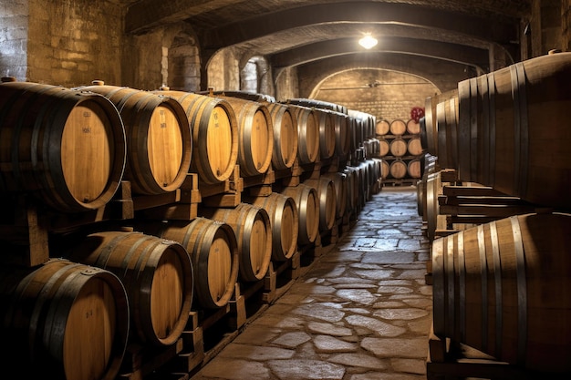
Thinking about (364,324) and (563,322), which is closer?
(563,322)

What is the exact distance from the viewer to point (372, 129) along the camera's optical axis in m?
14.6

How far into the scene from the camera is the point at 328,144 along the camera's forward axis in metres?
7.82

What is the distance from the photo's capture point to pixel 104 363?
107 inches

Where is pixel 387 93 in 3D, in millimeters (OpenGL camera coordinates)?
(3710, 3527, -21000)

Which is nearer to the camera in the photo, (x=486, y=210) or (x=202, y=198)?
(x=486, y=210)

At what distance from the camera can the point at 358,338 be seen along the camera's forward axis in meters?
4.30

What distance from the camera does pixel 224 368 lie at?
12.2 feet

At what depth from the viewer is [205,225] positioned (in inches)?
153

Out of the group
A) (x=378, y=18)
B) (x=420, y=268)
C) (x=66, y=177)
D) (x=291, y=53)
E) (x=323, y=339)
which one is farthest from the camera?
(x=291, y=53)

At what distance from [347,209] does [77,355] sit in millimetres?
6824

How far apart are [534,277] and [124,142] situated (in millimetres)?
2033

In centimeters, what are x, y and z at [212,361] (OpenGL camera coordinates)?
(-49, -115, -387)

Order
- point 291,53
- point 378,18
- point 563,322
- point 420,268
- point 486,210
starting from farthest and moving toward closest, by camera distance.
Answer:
point 291,53, point 378,18, point 420,268, point 486,210, point 563,322

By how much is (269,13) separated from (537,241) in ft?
36.6

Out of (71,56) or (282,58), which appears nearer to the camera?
(71,56)

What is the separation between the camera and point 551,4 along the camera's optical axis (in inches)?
291

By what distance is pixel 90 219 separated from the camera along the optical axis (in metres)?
2.92

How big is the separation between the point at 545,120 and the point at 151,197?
7.41ft

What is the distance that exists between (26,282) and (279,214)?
2999 mm

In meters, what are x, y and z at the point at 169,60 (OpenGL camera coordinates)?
(-2.59, 2.89, -12.84)

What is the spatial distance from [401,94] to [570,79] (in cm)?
1919

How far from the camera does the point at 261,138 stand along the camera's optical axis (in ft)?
17.4
